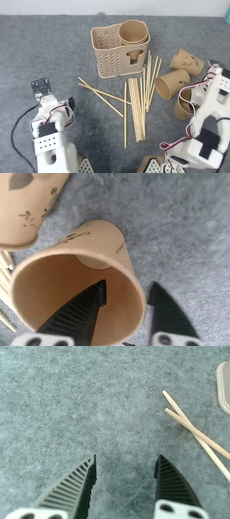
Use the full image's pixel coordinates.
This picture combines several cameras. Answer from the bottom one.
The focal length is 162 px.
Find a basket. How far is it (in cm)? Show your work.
Location: (224, 389)
Edge pixels: (222, 362), (222, 409)
Size in the image = 409 - 362 = 47 px
True size: about 5.0 cm
Distance from the camera = focal length * true size / size in the image = 162 * 5.0 / 47 = 17.2 cm
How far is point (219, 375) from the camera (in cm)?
16.6
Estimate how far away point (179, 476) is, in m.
0.097
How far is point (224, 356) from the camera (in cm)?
17.4
